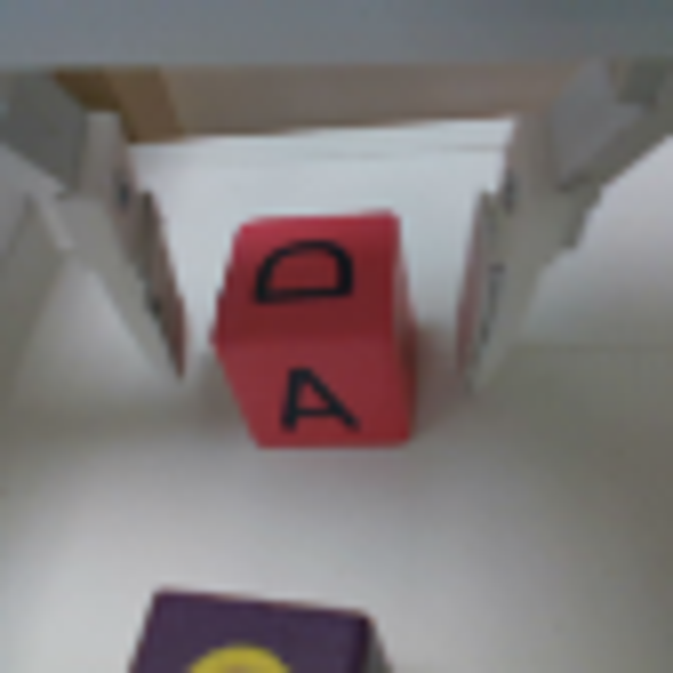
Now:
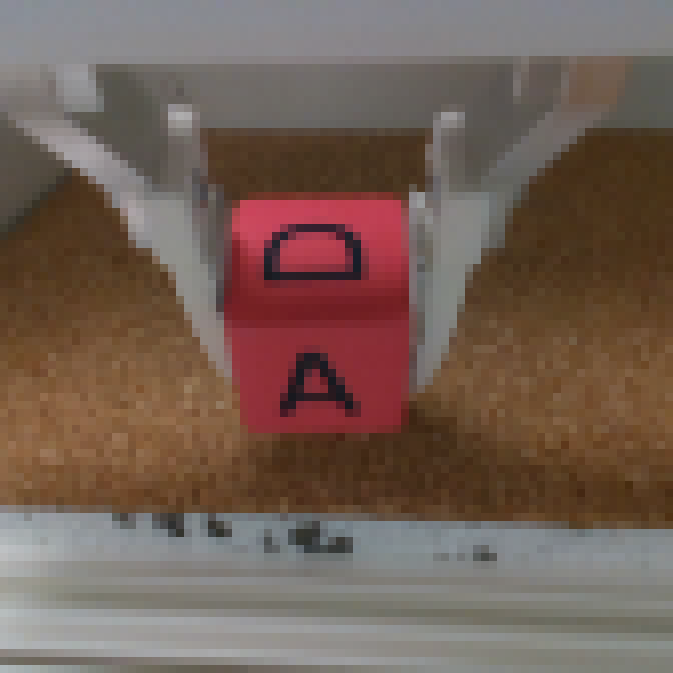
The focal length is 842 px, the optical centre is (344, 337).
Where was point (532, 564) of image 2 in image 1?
out of view
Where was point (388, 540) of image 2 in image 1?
out of view
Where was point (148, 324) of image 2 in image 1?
out of view
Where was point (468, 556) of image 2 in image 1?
out of view
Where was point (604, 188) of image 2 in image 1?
out of view
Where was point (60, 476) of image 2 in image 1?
out of view
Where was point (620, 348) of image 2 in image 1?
out of view
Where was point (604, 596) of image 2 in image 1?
out of view
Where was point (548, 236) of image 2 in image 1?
out of view
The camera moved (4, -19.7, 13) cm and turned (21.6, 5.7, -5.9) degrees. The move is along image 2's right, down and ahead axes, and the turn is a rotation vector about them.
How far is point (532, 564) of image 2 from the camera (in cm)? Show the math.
In image 1: out of view, so can't triangulate
Depth by eye ≈ 18.3 cm
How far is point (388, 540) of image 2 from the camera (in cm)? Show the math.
In image 1: out of view, so can't triangulate
Depth by eye ≈ 18.3 cm
